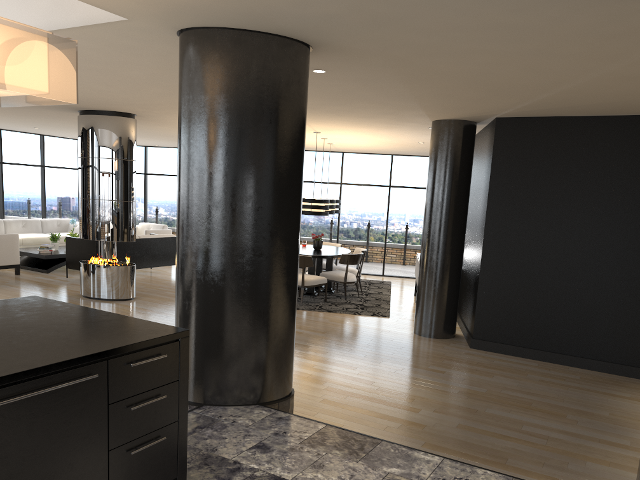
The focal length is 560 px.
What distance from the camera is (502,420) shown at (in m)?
4.48

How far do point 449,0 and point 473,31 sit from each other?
55 centimetres

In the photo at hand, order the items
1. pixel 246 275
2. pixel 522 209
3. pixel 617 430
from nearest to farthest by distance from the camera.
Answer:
1. pixel 246 275
2. pixel 617 430
3. pixel 522 209

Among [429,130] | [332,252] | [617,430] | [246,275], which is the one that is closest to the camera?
[246,275]

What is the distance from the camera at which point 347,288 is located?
1065 cm

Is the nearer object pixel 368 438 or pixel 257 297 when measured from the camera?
pixel 368 438

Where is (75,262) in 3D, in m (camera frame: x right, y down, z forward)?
(-4.35, 0.40, 10.01)

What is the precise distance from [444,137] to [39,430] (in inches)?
235

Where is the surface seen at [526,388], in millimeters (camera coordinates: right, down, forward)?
(2015, 1441, 5357)

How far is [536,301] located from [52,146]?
1149cm

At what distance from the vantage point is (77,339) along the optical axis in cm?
234

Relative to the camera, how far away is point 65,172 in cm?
1366

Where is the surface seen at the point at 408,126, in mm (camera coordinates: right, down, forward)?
(1217, -1547, 7899)

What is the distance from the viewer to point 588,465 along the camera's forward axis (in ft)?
12.3

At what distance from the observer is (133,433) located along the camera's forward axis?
7.73ft

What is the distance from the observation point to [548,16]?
311 centimetres

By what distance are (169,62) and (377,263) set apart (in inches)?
344

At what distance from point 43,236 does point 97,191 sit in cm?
493

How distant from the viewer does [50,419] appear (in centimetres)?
201

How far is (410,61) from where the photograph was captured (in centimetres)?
427

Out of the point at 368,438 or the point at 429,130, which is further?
the point at 429,130

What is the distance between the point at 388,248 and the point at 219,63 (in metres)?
9.48

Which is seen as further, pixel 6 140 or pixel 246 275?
pixel 6 140
